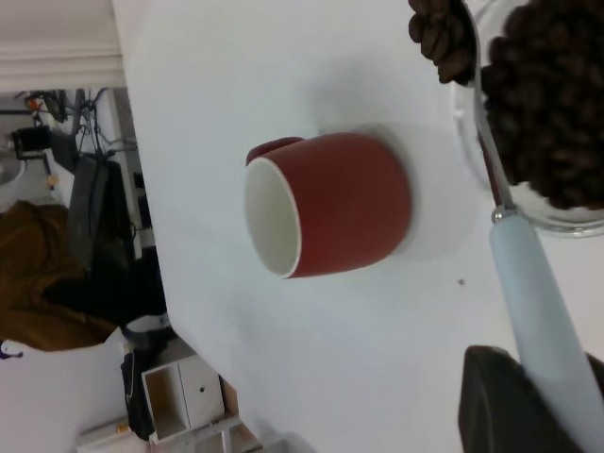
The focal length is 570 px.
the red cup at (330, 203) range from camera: 33.7 cm
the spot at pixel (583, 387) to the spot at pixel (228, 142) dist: 53.5 cm
